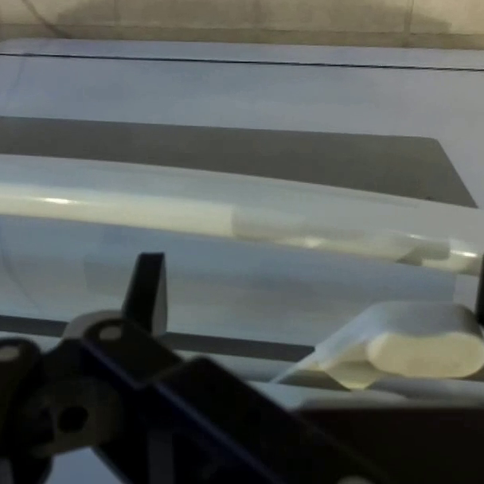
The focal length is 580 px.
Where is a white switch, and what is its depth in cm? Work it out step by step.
Pixel: (422, 353)
Endpoints: (375, 304), (383, 378)
Size in the image = sqrt((383 - 375)^2 + (378 - 304)^2) = 74 px
Real size ≈ 2.1 cm
Depth = focal length * real size / size in the image = 580 * 2.1 / 74 = 16.5 cm
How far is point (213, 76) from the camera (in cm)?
63.1
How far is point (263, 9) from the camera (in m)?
0.943
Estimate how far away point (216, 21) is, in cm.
96.3
